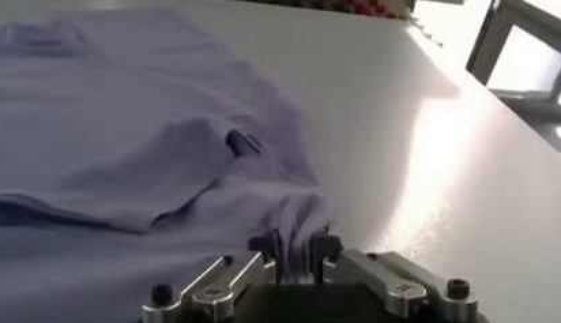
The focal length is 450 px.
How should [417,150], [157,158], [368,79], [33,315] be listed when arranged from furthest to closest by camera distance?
[368,79]
[417,150]
[157,158]
[33,315]

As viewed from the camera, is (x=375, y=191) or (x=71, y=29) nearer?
(x=375, y=191)

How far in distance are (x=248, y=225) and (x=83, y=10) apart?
367 millimetres

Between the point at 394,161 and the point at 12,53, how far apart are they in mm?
341

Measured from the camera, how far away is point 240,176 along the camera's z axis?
285mm

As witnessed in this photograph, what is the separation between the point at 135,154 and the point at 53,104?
0.350ft

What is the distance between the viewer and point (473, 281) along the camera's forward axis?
263 mm

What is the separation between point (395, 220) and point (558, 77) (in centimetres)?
242.3

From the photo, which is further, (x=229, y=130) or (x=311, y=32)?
(x=311, y=32)

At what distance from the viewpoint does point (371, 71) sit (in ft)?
1.621

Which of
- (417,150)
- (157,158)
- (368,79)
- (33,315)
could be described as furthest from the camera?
(368,79)

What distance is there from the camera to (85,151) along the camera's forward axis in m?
0.294

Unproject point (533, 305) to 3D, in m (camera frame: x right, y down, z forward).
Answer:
(0.143, 0.081, 0.254)

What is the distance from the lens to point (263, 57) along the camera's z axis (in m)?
0.478

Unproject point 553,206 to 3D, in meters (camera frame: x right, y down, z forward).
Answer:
(0.206, 0.034, 0.338)

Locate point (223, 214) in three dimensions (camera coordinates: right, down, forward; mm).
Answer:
(-33, 31, 269)

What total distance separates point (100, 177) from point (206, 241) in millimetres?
74

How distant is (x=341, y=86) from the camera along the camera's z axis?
0.453 m

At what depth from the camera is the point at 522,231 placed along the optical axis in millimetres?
308

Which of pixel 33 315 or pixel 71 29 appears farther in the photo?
pixel 71 29

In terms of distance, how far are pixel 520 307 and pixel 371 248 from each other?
0.288 feet

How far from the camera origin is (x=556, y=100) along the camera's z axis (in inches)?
92.12

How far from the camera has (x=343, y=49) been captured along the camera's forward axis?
53.4cm
